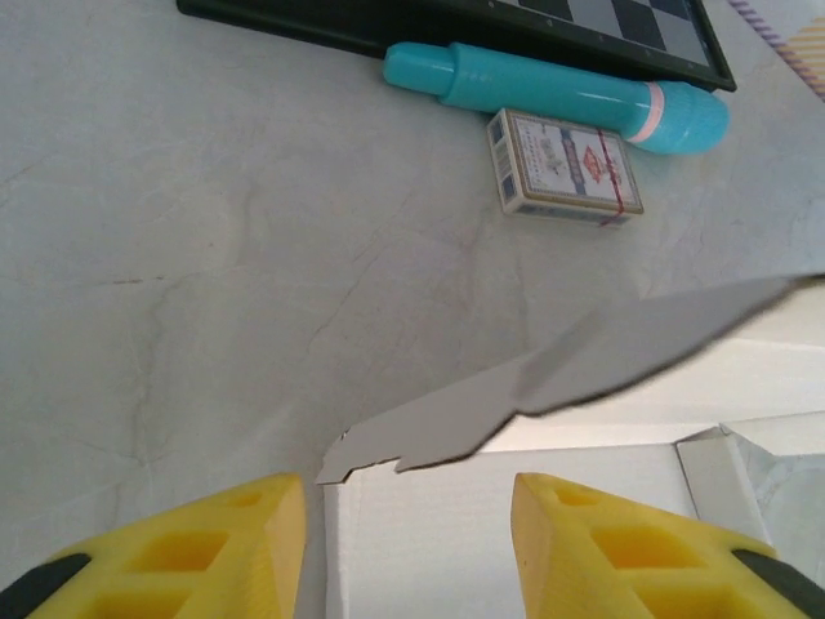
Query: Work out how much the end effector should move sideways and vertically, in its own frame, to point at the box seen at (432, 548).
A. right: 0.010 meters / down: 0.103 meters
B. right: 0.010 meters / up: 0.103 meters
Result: A
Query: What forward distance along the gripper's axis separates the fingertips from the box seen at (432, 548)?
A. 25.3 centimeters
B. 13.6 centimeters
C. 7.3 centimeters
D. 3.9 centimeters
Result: C
